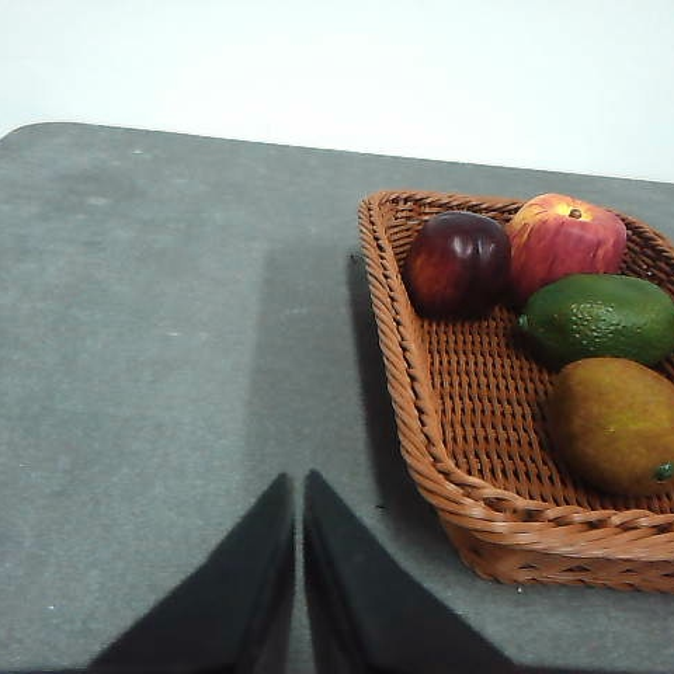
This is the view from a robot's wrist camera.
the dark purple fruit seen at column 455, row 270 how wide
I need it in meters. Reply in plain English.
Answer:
The dark purple fruit seen at column 455, row 270: about 0.060 m.
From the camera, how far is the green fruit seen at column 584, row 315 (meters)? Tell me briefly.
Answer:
0.329 m, roughly.
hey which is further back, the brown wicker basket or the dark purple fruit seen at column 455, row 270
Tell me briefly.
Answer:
Farther: the dark purple fruit
